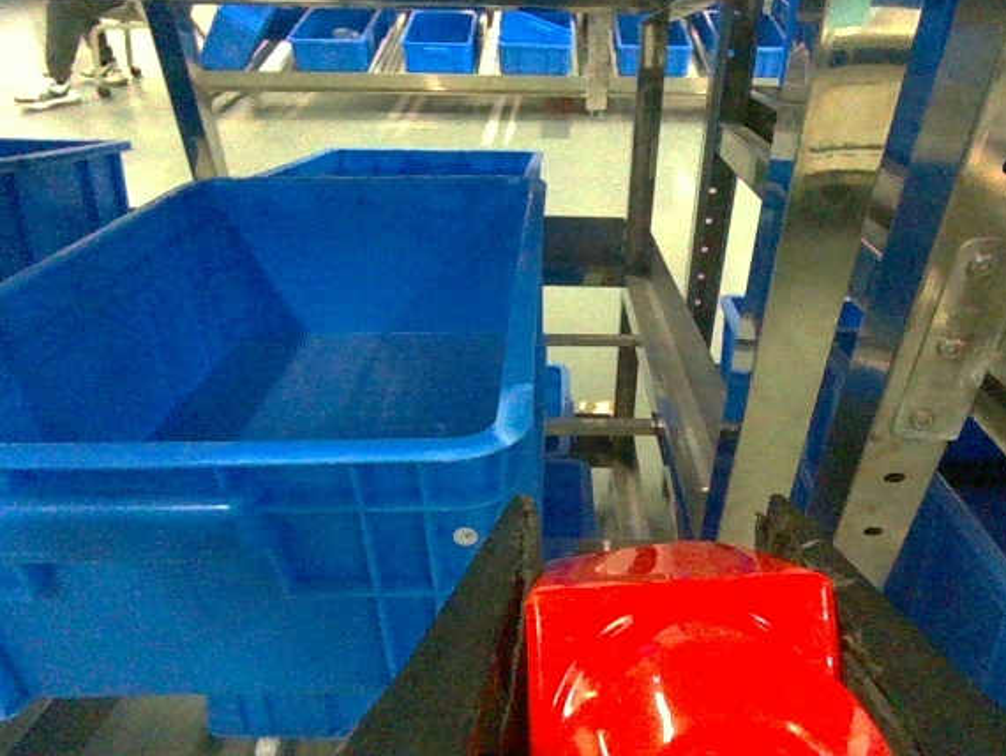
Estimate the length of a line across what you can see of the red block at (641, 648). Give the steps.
Actual span ≈ 3.1 cm
Endpoints: (526, 648), (839, 648)
Apparent span = 839 - 526 = 313 px
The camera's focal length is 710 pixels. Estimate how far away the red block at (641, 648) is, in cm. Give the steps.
Distance from the camera = focal length * actual span / apparent span = 710 * 3.1 / 313 = 7.0 cm
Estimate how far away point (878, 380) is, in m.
0.390
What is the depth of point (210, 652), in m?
0.327
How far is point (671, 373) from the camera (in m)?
0.761
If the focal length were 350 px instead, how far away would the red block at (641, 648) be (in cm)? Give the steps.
Distance from the camera = focal length * actual span / apparent span = 350 * 3.1 / 313 = 3.5 cm
